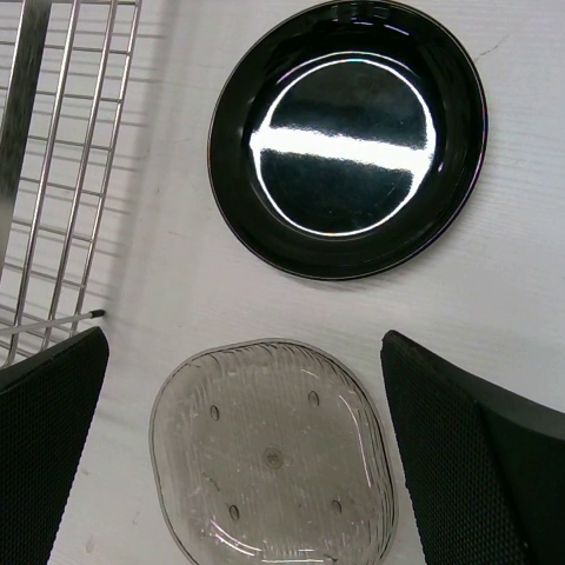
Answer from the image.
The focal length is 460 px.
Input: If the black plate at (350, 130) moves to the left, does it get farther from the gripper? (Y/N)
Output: N.
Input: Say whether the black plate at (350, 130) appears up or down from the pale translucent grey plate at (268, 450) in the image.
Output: Up.
